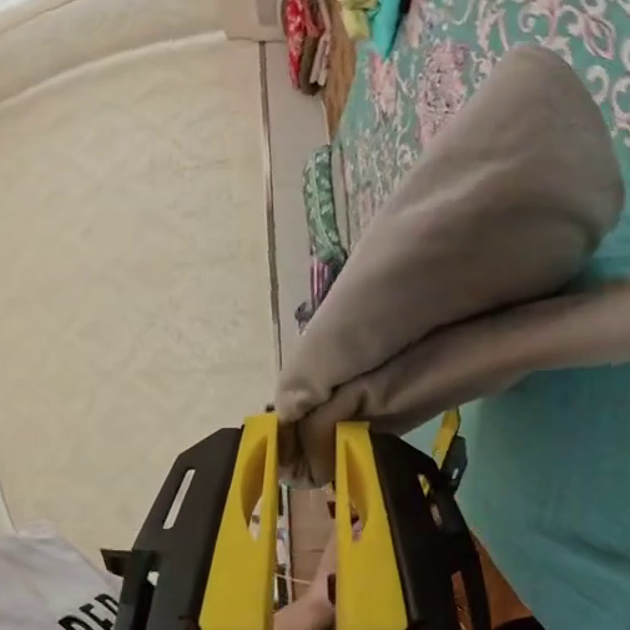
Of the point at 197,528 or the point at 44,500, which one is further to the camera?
the point at 44,500

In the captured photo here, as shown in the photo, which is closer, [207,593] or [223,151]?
[207,593]

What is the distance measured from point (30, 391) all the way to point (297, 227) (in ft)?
6.178

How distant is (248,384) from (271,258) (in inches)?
26.33

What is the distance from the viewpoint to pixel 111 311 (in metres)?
1.787

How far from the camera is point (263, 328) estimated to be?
1837 mm

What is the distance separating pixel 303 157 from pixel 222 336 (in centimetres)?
105.5

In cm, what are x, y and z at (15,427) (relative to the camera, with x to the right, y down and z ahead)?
(-198.5, 59.0, 171.7)

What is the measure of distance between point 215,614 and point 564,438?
0.306 m

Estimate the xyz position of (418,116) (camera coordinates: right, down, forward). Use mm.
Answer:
(188, -375, 606)

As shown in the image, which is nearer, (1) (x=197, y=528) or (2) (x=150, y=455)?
(1) (x=197, y=528)

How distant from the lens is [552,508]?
0.792 feet

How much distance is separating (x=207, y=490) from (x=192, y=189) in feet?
6.651

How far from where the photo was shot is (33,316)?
174.9 centimetres

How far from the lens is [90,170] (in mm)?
1816

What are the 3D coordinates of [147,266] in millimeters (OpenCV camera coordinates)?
(-891, -303, 1811)

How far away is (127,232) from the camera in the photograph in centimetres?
181.3

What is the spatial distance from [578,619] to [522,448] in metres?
0.173

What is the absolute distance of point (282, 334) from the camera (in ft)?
5.998

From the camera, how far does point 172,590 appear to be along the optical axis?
0.164 feet

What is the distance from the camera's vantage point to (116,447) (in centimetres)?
176.4
